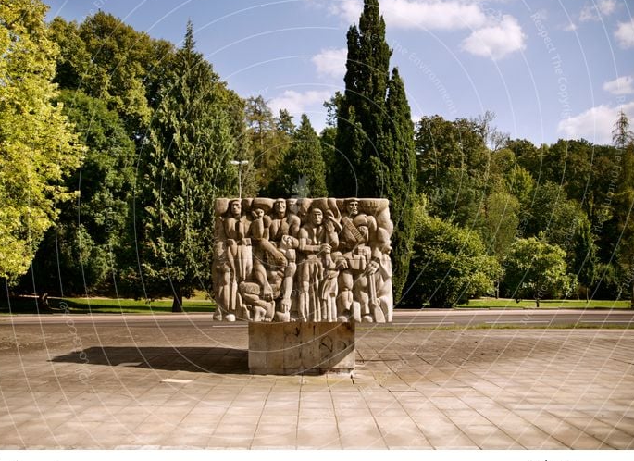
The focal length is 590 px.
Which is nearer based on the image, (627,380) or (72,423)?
(72,423)

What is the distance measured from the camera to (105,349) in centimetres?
1535

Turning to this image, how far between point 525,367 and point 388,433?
636cm

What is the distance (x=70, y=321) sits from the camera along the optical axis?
78.7 feet

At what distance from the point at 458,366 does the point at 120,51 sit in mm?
28686

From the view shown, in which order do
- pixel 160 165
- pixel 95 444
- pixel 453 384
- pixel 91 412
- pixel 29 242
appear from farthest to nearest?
1. pixel 160 165
2. pixel 29 242
3. pixel 453 384
4. pixel 91 412
5. pixel 95 444

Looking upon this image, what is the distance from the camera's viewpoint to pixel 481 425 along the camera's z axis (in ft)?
25.6

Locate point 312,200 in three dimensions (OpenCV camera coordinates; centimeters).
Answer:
(-9, -60, 1176)

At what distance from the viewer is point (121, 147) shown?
103 ft

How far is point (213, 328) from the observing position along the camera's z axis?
73.8ft

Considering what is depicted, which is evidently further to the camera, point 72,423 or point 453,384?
point 453,384

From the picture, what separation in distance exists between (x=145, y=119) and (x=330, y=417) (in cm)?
2723

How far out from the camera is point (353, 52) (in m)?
27.9

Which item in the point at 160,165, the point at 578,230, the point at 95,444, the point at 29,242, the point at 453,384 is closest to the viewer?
the point at 95,444

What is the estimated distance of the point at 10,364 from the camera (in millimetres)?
12505

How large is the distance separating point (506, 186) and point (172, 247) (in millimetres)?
31680

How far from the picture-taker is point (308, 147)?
40.0 m

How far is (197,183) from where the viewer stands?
2918 centimetres

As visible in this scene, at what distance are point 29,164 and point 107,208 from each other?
1727 cm

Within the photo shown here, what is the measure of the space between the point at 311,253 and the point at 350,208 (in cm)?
118

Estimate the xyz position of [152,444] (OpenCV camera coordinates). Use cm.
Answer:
(-189, 245, 673)

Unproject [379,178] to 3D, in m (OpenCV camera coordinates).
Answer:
(2.88, -2.43, 27.59)

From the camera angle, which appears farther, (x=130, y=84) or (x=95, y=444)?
(x=130, y=84)
